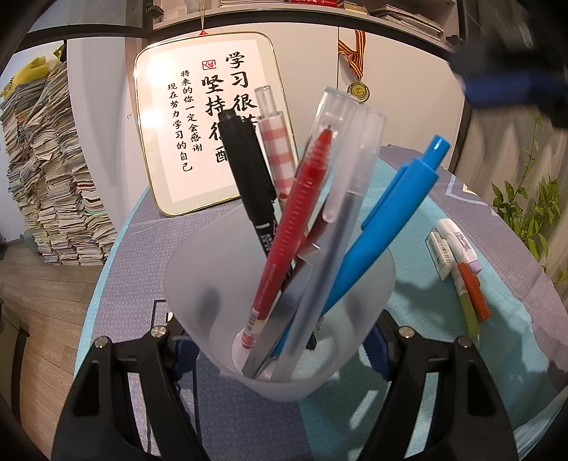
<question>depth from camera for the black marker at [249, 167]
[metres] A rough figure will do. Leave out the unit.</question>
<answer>0.07</answer>
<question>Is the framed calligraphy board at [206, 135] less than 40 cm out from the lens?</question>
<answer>yes</answer>
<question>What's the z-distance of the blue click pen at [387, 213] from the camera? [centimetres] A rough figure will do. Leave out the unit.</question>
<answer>6</answer>
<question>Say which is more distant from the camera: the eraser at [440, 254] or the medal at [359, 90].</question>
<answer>medal</answer>
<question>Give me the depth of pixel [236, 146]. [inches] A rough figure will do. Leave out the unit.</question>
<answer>3</answer>
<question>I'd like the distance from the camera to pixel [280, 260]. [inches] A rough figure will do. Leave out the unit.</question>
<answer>3</answer>
